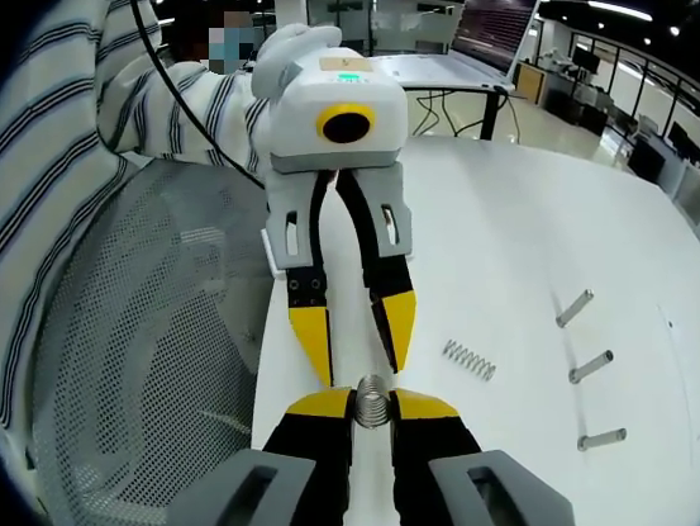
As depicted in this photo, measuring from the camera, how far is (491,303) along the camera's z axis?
0.250 metres

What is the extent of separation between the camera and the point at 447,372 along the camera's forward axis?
21.1 cm

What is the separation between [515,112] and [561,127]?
0.763 meters

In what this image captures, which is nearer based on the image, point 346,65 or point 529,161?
point 346,65

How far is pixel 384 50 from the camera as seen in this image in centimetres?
412.9

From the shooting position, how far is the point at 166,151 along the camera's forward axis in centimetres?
20.8

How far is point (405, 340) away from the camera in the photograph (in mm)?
149

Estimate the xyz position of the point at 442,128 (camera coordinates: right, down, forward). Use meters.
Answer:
(0.870, -1.312, 2.254)

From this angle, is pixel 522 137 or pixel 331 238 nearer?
pixel 331 238

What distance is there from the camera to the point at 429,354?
0.735ft

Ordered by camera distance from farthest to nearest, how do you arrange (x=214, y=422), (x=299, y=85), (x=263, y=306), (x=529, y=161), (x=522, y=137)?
(x=522, y=137) → (x=529, y=161) → (x=263, y=306) → (x=214, y=422) → (x=299, y=85)

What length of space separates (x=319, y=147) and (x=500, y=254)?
0.855ft

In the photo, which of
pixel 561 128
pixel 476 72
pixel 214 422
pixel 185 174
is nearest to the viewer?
pixel 214 422

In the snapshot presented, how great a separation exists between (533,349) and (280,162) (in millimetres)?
271

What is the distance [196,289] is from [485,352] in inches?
11.38

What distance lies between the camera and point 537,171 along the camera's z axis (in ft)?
1.374

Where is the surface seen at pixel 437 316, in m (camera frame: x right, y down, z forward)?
(0.085, 0.052, 0.248)

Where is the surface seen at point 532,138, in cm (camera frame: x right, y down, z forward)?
(195.2, -139.0, 219.7)

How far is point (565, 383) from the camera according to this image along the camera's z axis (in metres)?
0.180

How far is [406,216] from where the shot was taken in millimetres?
163

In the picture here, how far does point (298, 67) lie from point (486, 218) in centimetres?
31.6

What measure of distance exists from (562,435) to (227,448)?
0.316m

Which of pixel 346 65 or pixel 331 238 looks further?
pixel 331 238
